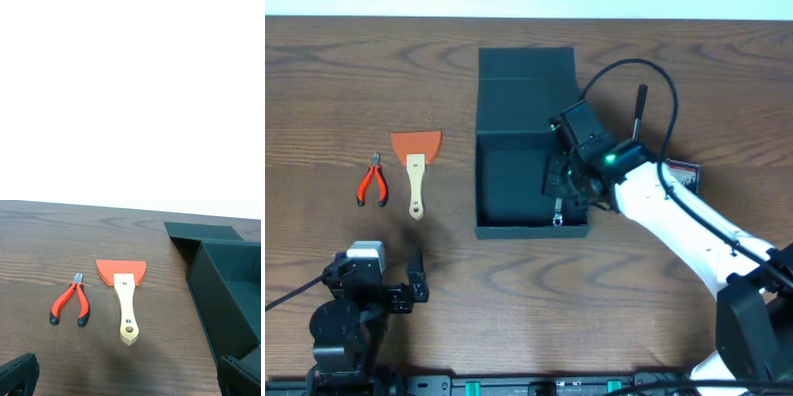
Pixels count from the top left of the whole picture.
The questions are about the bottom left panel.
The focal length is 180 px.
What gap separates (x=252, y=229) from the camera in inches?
20.87

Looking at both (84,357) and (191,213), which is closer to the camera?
(84,357)

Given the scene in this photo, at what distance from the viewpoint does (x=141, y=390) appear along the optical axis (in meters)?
0.207

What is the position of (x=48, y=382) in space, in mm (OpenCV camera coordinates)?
(-92, 95, 204)

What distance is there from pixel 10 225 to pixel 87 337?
36.3 centimetres

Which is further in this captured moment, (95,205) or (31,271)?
(95,205)

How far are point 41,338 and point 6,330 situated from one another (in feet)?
0.164

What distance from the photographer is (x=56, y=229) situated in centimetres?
43.3

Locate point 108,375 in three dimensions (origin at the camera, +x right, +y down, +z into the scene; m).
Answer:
(-0.026, 0.091, 0.215)

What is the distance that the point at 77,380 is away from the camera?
0.208 meters

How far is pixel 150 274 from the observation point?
35.2 centimetres

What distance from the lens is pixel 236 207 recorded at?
22.23 inches

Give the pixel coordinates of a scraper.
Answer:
[126,305]

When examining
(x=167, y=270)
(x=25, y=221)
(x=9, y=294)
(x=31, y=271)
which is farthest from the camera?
(x=25, y=221)

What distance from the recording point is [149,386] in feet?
0.693

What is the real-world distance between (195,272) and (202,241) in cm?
5.0

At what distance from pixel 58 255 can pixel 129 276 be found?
0.515ft

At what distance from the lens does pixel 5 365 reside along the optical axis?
7.6 centimetres
